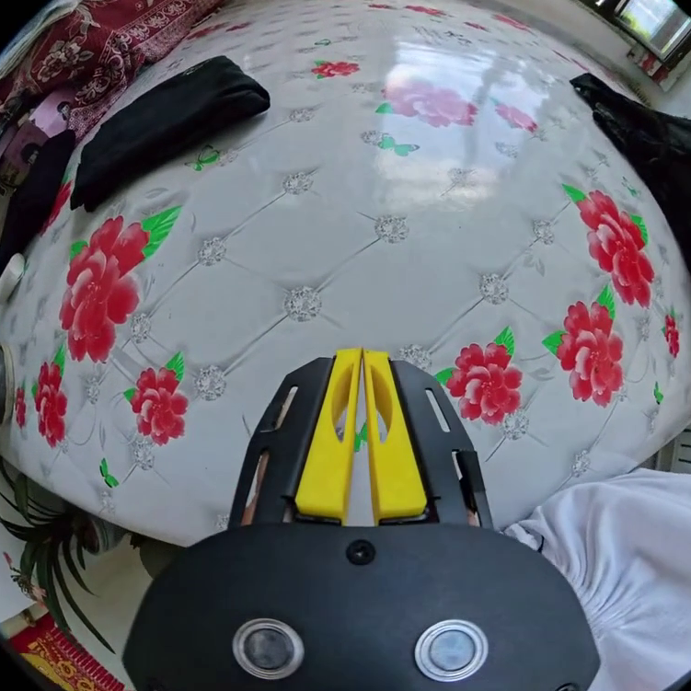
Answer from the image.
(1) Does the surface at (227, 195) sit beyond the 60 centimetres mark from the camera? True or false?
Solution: False
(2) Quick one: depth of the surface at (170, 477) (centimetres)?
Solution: 21.0 centimetres
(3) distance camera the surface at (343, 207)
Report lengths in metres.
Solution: 0.247 metres
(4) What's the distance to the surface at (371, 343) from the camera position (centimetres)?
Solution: 22.8 centimetres
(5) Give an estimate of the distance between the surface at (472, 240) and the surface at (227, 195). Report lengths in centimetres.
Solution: 27.7 centimetres
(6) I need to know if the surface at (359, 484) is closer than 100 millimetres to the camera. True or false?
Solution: False
